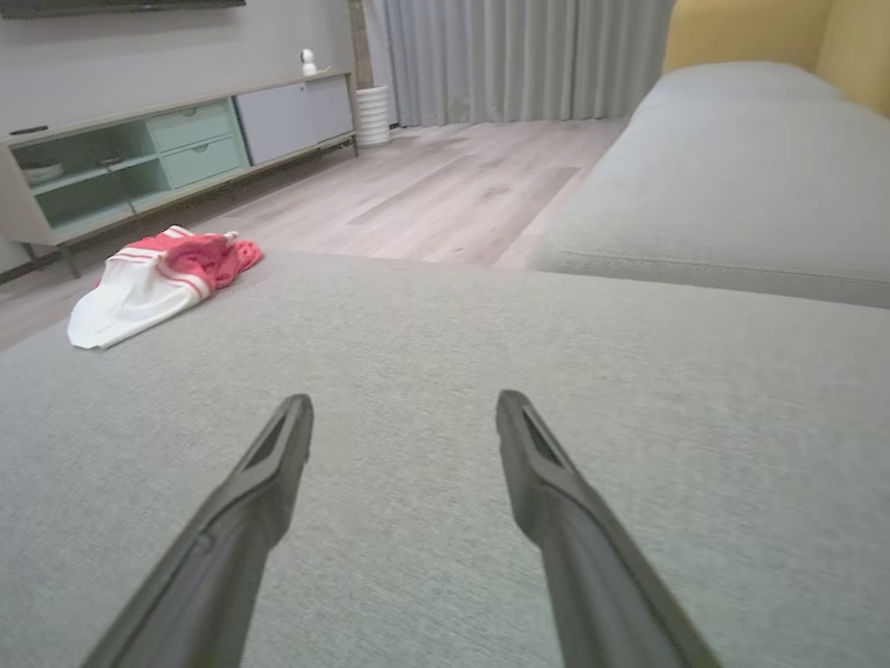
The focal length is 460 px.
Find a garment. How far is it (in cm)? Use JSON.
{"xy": [146, 277], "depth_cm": 43.9}
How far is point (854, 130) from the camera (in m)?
0.763
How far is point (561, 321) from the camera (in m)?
0.327
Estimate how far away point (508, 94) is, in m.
3.372
